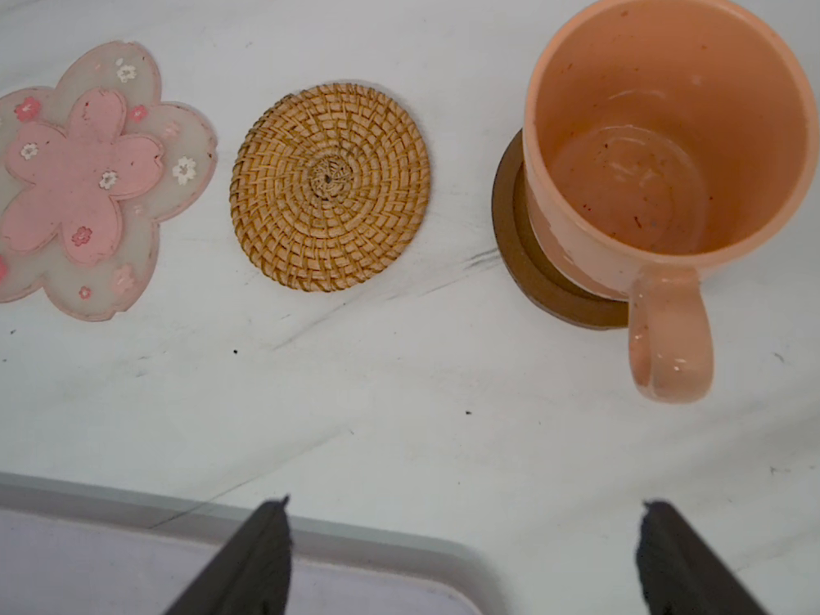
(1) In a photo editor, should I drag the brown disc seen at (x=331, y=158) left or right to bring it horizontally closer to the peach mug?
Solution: Right
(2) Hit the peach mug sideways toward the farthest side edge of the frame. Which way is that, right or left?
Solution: Left
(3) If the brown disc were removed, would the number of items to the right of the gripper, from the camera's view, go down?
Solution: No
